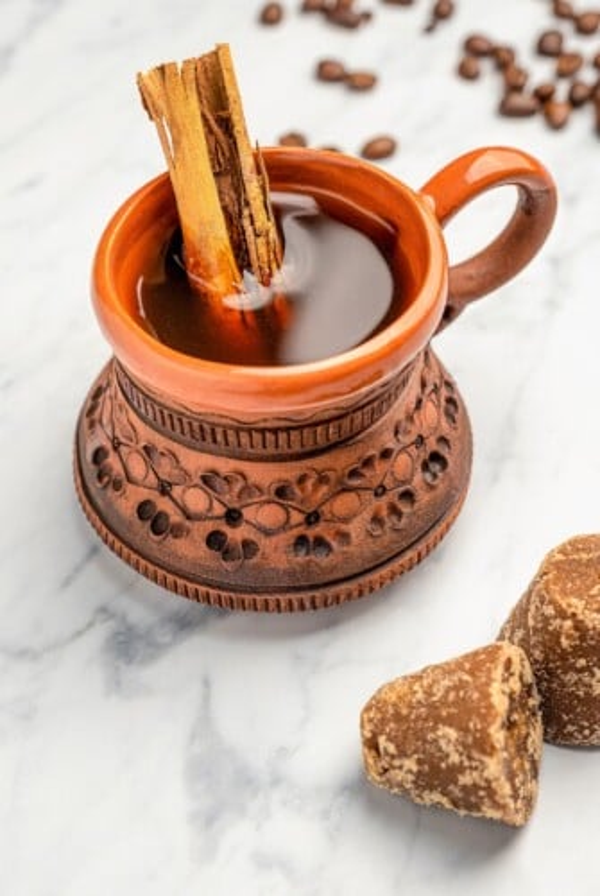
1. If I'm looking through this camera, how far away is the cinnamon stick?
0.570 meters
2. The clay coffee mug is less than 0.8 meters from camera, true? True or false?
True
3. The spot at 337,61 further away than the spot at 396,531? True or false?
True
4. the depth at the orange glazed mug rim near 292,377?
0.524 meters
5. Give me the depth of the brown sugar block near 459,735.
0.521 meters
6. Looking at this photo, what's the depth of the spot at 332,321?
0.558 meters
7. What is the depth value of the spot at 47,644?
0.575 meters
